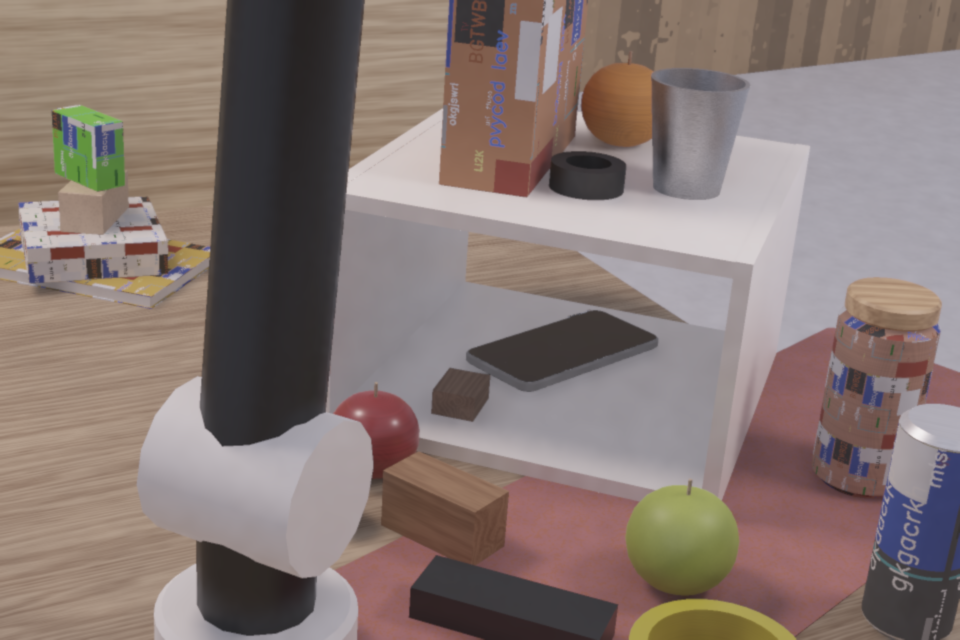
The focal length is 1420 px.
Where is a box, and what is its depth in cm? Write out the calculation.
Pixel: (88, 147)
Edges: (86, 107), (90, 188)
Size in the image = sqrt((90 - 86)**2 + (188 - 107)**2) = 81 px
True size ~ 7.1 cm
Distance from the camera = focal length * true size / size in the image = 1420 * 7.1 / 81 = 124.5 cm
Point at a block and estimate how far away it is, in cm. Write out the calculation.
Pixel: (444, 508)
Edges: (383, 482), (504, 535)
Size in the image = sqrt((504 - 383)**2 + (535 - 482)**2) = 132 px
True size ~ 8.2 cm
Distance from the camera = focal length * true size / size in the image = 1420 * 8.2 / 132 = 88.2 cm
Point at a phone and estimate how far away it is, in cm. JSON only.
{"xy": [561, 350], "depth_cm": 112.3}
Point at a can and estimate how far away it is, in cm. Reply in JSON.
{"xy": [918, 530], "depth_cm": 79.4}
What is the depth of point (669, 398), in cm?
107.6
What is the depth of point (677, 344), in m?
1.170
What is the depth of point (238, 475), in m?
0.688
